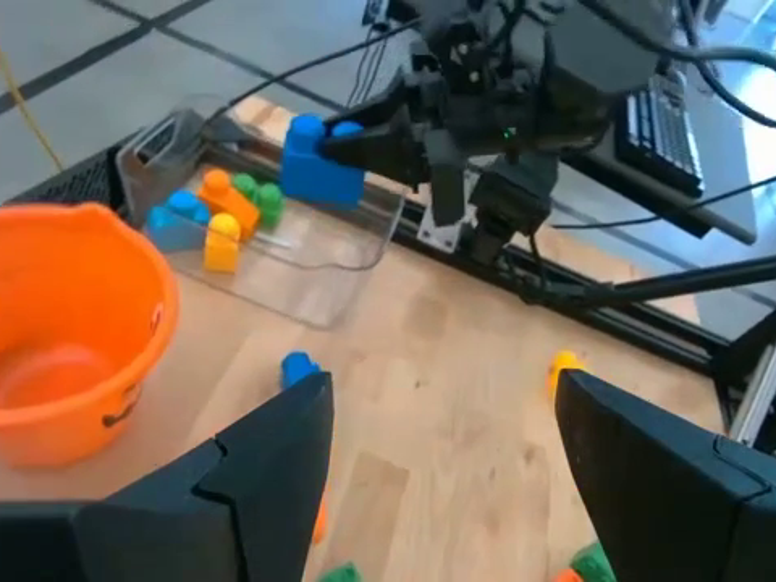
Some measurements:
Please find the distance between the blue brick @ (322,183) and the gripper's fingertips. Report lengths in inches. 13
